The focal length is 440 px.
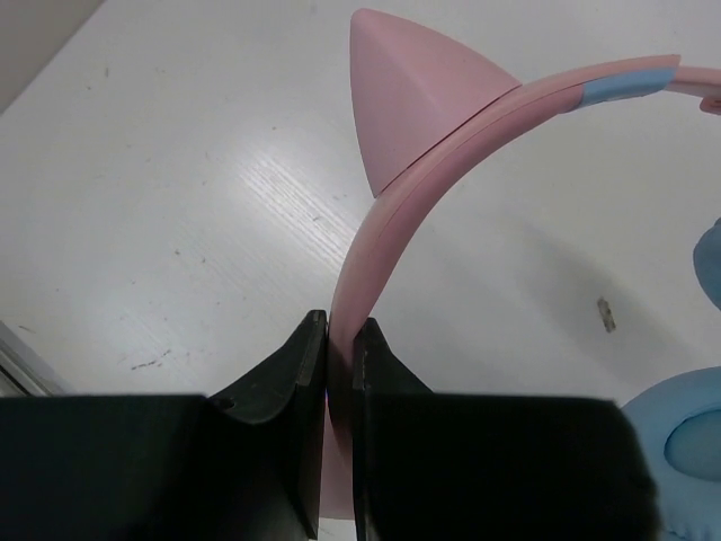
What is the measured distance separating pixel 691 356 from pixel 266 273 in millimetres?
394

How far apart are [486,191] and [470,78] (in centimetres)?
30.2

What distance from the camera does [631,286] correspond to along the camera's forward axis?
15.72 inches

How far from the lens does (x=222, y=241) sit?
409 mm

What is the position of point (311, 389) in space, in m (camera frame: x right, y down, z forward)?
(-0.011, 0.025, 0.098)

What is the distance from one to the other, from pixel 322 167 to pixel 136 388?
26.8 centimetres

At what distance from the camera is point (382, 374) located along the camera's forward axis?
9.3 cm

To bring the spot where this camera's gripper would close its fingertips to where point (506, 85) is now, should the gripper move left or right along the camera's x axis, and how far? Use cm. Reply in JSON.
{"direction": "right", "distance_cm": 4.4}

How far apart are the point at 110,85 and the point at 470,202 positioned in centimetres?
35.6

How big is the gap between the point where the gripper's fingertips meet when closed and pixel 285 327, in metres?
0.266

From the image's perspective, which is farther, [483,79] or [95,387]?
[95,387]

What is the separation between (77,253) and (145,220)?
0.072 metres

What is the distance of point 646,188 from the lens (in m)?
0.401

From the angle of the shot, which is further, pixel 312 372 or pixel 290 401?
pixel 312 372

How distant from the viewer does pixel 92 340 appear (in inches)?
16.14

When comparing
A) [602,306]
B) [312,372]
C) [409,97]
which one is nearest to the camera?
[312,372]

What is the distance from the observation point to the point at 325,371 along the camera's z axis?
4.86 inches

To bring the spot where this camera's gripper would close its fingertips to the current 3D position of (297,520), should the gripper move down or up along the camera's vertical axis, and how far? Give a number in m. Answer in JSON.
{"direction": "down", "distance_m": 0.031}

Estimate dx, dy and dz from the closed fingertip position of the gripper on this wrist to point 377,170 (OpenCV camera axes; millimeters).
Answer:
(11, -47, -19)

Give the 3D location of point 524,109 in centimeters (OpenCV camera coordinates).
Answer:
(4.0, -4.0, 10.8)

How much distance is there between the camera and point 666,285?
1.308ft

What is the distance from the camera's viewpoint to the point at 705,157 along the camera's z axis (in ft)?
1.315

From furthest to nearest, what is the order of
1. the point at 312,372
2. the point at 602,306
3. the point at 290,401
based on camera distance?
1. the point at 602,306
2. the point at 312,372
3. the point at 290,401

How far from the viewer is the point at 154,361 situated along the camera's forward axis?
0.408m

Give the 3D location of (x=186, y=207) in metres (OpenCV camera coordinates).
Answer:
(-0.162, -0.062, 0.411)

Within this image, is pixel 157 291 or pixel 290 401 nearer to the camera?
pixel 290 401

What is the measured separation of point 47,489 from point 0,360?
1.681 feet
